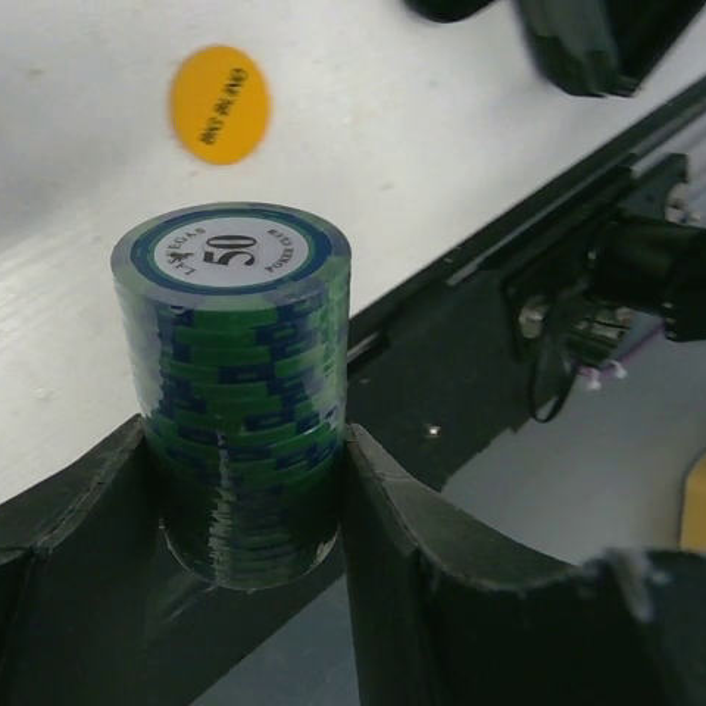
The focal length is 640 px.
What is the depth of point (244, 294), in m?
0.095
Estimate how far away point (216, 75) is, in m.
0.269
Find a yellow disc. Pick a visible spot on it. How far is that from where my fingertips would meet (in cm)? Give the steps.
Where the fingertips would meet: at (250, 433), depth ≈ 14.9 cm
Yellow disc: at (218, 102), depth ≈ 27.3 cm
Forward = object depth − fingertip depth = 27.3 − 14.9 = 12.4 cm
Right of the fingertips ≈ -1.8 cm
Down from the fingertips ≈ -12.8 cm
Total distance = √(forward² + right² + down²) = √(12.4² + (-1.8)² + (-12.8)²) = 17.9 cm
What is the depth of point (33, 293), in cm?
26.1
